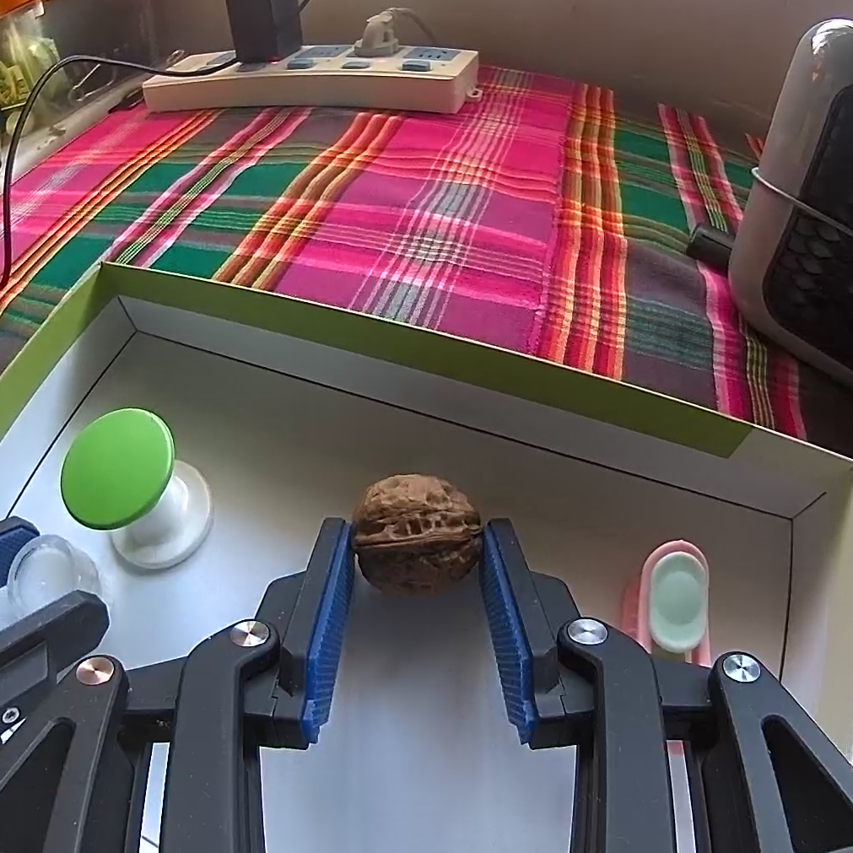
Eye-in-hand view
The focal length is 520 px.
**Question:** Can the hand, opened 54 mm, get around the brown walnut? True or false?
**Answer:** true

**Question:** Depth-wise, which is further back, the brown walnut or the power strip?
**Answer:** The power strip is further.

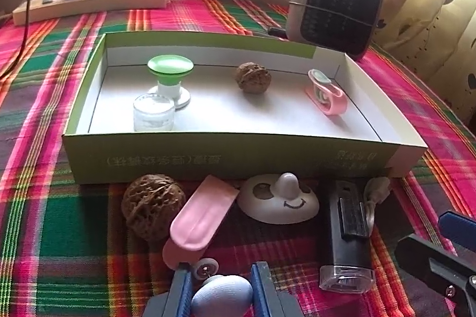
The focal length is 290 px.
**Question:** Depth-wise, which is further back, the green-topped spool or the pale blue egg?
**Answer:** The green-topped spool is further.

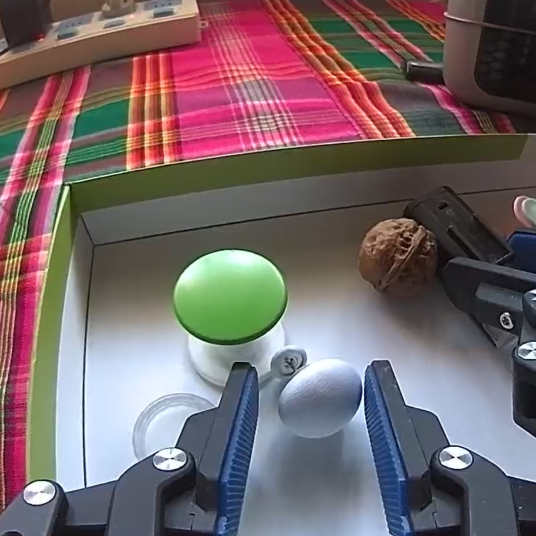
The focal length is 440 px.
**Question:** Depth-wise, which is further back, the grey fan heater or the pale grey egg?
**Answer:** The grey fan heater is further.

